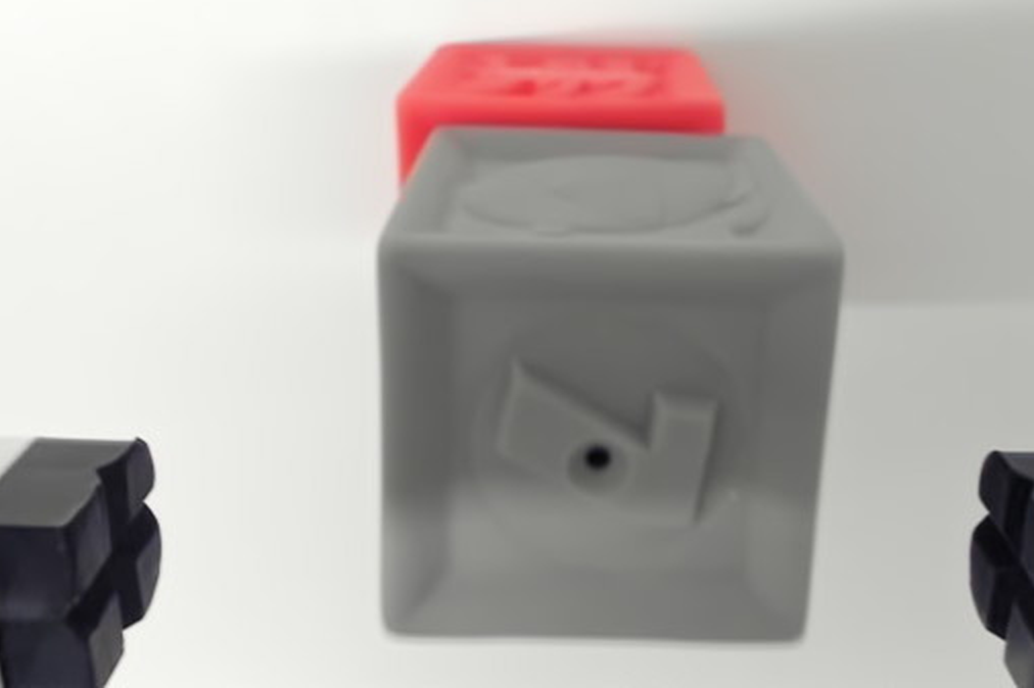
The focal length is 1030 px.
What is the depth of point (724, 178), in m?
0.149
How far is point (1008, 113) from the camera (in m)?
0.221
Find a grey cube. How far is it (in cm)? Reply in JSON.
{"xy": [607, 305], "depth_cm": 12.2}
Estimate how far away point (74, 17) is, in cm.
21.6
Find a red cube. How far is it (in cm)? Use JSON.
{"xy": [562, 86], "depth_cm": 18.4}
